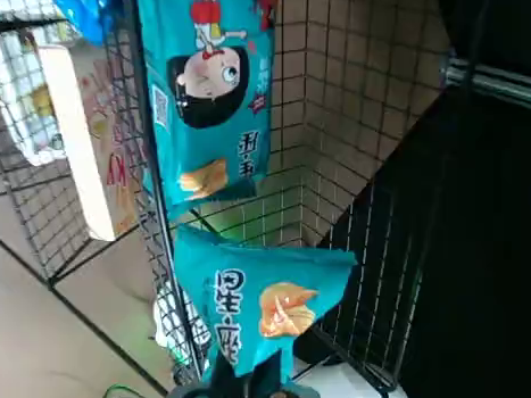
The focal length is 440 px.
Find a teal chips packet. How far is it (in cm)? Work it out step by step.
Pixel: (258, 296)
Edges: (245, 373), (265, 248)
Span in the image = √((265 - 245)² + (373 - 248)²) = 127 px
Real span ≈ 3.8 cm
Depth = focal length × real span / span in the image = 440 × 3.8 / 127 = 13.2 cm
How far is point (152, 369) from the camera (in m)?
0.761
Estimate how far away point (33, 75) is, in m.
0.402
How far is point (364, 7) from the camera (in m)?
0.686
